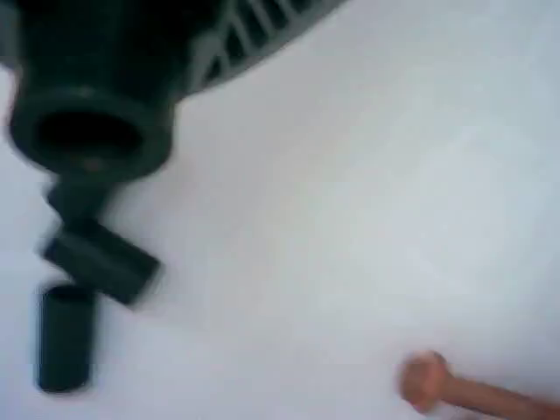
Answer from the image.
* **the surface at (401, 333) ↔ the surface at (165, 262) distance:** 0.162 m
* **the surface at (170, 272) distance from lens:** 0.268 m
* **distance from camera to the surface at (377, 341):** 0.254 m
